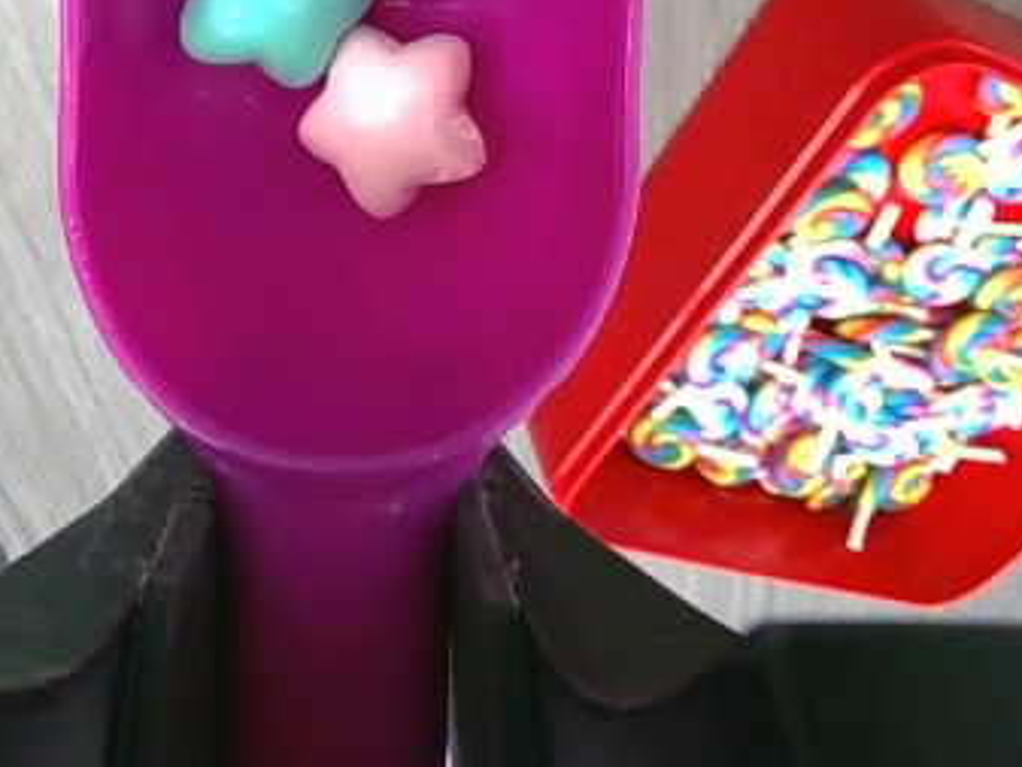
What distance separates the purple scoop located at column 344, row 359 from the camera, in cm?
12.4
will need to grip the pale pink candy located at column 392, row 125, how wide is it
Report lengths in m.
0.019
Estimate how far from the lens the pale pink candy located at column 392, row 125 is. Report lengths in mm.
135
